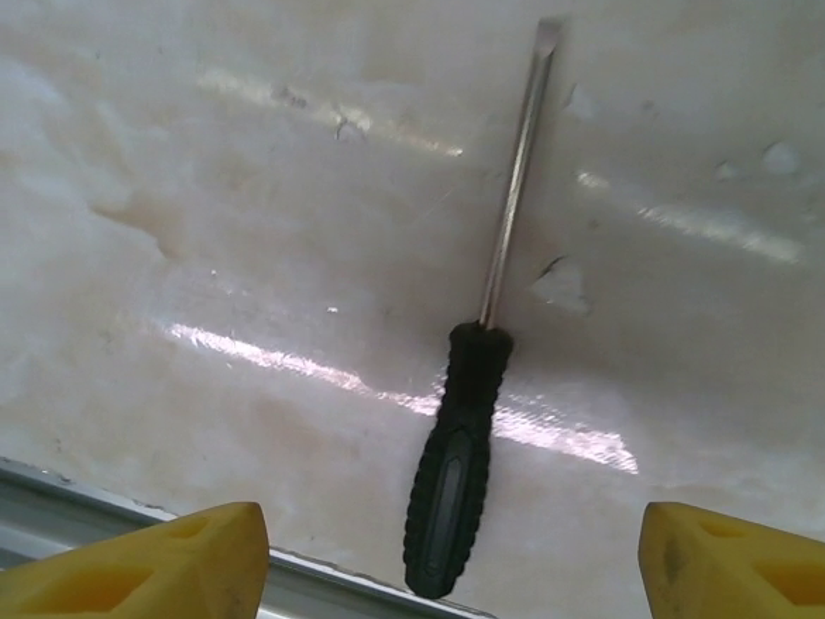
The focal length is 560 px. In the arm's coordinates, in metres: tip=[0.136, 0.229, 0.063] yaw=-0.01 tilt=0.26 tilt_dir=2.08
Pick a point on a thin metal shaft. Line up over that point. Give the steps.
Thin metal shaft: at (550, 28)
Spot straight below the gripper: (478, 416)
Error right in the image ≈ 0.015 m
Error up in the image ≈ 0.092 m
Image right, in the arm's axes = (cos(yaw), sin(yaw)) = (cos(-0.01), sin(-0.01)) = (1.000, -0.010)
Image up, in the arm's axes = (-sin(yaw), cos(yaw)) = (0.010, 1.000)
Move = error right × image right + error up × image up = 0.015 × (1.000, -0.010) + 0.092 × (0.010, 1.000) = (0.016, 0.092) m
Target = tip + move = (0.136, 0.229) + (0.016, 0.092) = (0.152, 0.321) m
Length of the move = √(0.016² + 0.092²) = 0.093 m
Lined up to begin with (within 0.02 m)? 0.093 ≥ 0.02, so no
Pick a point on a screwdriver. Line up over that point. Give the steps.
Screwdriver: at (453, 473)
Spot straight below the gripper: (478, 416)
Error right in the image ≈ -0.006 m
Error up in the image ≈ -0.014 m
Image right, in the arm's axes = (cos(yaw), sin(yaw)) = (cos(-0.01), sin(-0.01)) = (1.000, -0.010)
Image up, in the arm's axes = (-sin(yaw), cos(yaw)) = (0.010, 1.000)
Move = error right × image right + error up × image up = -0.006 × (1.000, -0.010) + (-0.014) × (0.010, 1.000) = (-0.006, -0.014) m
Target = tip + move = (0.136, 0.229) + (-0.006, -0.014) = (0.130, 0.215) m
Length of the move = √((-0.006)² + (-0.014)²) = 0.015 m
Lined up to begin with (within 0.02 m)? 0.015 < 0.02, so yes
